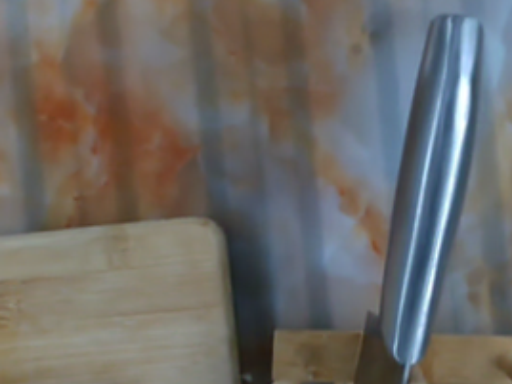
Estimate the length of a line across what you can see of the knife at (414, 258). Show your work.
Real size ≈ 1.9 cm
Edge pixels: (387, 253), (443, 265)
Size in the image = √((443 − 387)² + (265 − 253)²) = 57 px
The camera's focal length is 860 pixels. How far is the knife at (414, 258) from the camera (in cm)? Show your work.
Distance = focal length × real size ÷ size in the image = 860 × 1.9 ÷ 57 = 28.7 cm
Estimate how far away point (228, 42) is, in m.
0.382
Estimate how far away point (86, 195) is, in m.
0.383
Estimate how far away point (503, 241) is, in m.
0.379
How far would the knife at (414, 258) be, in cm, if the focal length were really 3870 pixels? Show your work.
Distance = focal length × real size ÷ size in the image = 3870 × 1.9 ÷ 57 = 129.0 cm
